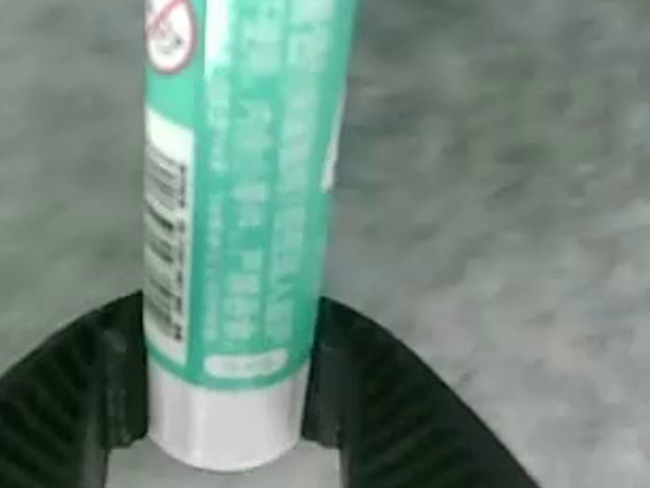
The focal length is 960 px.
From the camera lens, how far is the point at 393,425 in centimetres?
10.8

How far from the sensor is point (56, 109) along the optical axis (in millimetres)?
127

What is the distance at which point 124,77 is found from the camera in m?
0.123

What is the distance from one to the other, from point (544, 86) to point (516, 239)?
0.91 inches

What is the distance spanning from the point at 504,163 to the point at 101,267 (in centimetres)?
6.1

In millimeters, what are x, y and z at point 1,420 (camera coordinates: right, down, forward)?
(-34, 19, 102)

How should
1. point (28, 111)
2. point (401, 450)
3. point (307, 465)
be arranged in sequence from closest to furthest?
point (401, 450) → point (28, 111) → point (307, 465)

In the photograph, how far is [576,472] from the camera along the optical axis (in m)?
0.155

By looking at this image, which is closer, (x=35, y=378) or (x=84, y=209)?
(x=35, y=378)

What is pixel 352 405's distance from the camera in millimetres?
114

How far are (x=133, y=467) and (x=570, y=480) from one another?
7.3cm

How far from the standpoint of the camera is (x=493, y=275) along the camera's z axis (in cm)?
13.5

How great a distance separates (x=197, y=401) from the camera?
0.390 feet

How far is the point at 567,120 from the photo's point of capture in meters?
0.119

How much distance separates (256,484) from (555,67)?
91 millimetres

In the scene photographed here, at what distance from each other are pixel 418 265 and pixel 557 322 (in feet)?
0.070

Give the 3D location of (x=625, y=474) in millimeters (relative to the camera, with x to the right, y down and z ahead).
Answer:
(46, 35, 154)

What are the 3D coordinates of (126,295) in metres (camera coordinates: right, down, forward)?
(-0.030, 0.008, 0.145)

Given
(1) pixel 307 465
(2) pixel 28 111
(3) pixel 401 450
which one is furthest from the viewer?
(1) pixel 307 465

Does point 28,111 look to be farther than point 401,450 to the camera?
Yes

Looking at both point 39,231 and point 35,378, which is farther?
point 39,231

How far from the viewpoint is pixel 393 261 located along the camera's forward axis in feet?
0.443

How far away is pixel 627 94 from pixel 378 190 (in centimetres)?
3.3
